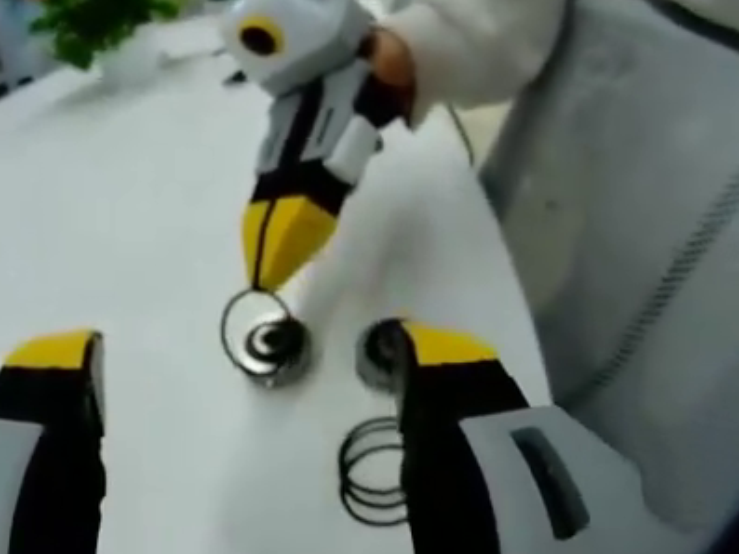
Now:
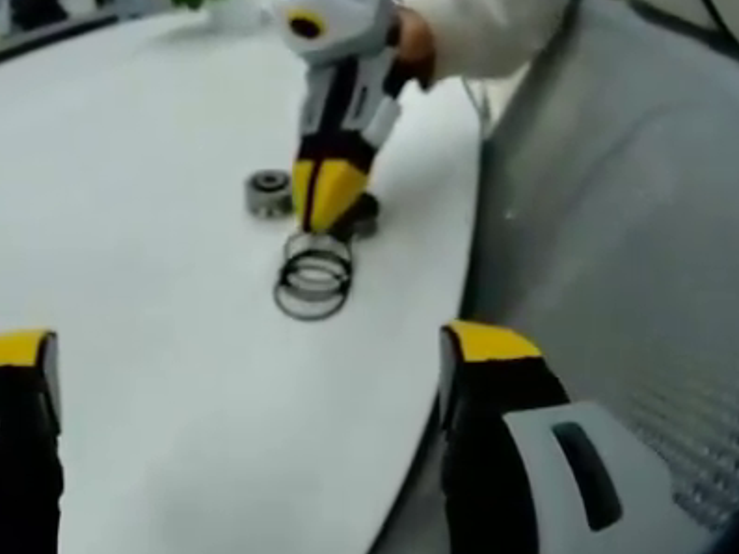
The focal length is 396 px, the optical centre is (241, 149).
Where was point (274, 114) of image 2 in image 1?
[221, 201]
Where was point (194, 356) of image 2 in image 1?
out of view
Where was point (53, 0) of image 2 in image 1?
out of view
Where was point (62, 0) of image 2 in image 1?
out of view
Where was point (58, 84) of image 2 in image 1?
out of view
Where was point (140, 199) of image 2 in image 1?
hidden
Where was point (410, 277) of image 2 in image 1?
hidden
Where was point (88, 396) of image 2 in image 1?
out of view
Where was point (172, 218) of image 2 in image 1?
[149, 416]
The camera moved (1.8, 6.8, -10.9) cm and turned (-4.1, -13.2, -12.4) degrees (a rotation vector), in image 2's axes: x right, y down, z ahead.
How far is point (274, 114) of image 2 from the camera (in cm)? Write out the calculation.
In image 1: (221, 201)
Lens distortion: small
Without the rotation = (221, 201) rotated by (4.1, 13.2, 12.4) degrees = (304, 177)
Disparity in y = 177 - 114 = 63 px
Pixels from centre = 177 - 149 = 28 px
Depth = (focal length * move down - pixels from centre * move ahead) / disparity = (396 * 6.8 - 28 * (-10.9)) / 63 = (2692.8 - (-305.2)) / 63 = 2998 / 63 = 47.6 cm
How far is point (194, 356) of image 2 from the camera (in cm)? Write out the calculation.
In image 1: out of view, so can't triangulate
Depth by eye: about 19.0 cm
